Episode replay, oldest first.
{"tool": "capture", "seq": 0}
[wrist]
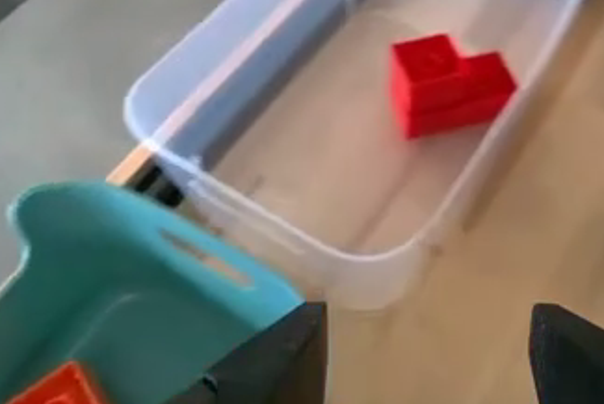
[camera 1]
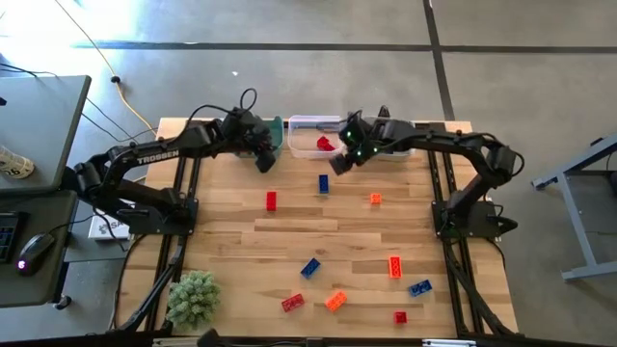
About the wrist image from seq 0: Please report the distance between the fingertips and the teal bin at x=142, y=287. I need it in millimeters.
Approximately 214 mm
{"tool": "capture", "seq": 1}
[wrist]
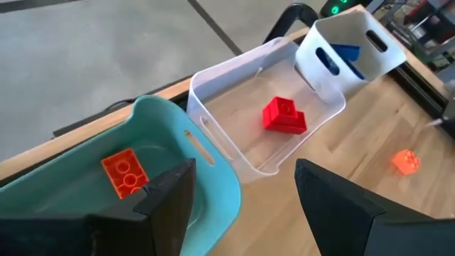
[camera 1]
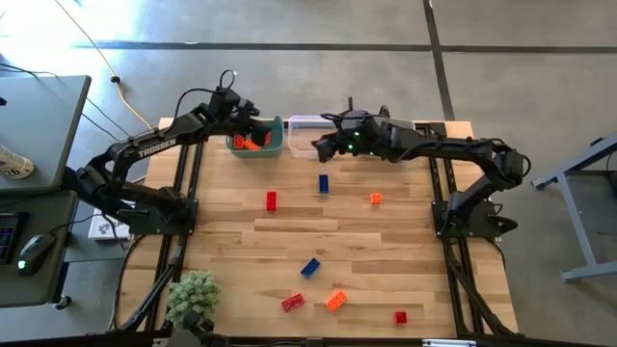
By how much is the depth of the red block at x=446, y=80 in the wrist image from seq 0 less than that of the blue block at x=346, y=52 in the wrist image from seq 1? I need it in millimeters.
163 mm
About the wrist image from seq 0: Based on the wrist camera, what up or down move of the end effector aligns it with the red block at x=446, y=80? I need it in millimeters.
Up 23 mm
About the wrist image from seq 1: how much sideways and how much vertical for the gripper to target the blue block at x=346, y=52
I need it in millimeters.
Right 223 mm, up 45 mm
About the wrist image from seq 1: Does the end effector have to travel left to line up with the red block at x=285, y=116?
No
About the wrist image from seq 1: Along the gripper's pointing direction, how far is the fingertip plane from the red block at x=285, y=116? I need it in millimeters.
Approximately 208 mm
